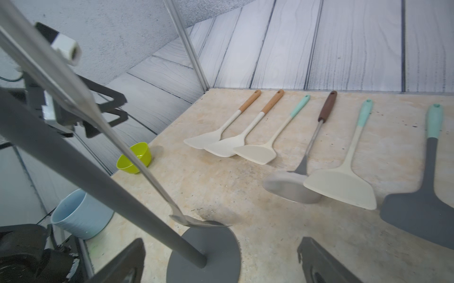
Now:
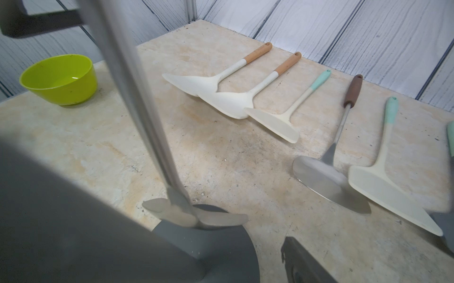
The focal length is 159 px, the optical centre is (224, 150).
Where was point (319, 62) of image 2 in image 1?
[304, 88]
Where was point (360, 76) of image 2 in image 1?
[334, 92]
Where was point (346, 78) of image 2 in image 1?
[324, 96]
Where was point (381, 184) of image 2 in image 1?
[340, 179]
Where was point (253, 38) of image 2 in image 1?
[249, 88]
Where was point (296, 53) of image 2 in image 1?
[279, 91]
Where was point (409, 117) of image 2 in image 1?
[385, 113]
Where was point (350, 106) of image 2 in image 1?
[323, 121]
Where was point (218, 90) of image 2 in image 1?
[221, 139]
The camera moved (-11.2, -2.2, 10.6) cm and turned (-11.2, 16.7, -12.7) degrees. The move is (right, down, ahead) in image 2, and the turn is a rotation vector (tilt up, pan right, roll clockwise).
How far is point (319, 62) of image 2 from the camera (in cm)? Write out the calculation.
In image 1: (304, 88)
Lens distortion: small, but non-square pixels can throw off triangulation
Depth by eye ≈ 44.2 cm
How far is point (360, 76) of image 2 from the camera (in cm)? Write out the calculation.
In image 1: (334, 92)
Lens distortion: small, but non-square pixels can throw off triangulation
Depth by eye ≈ 36.6 cm
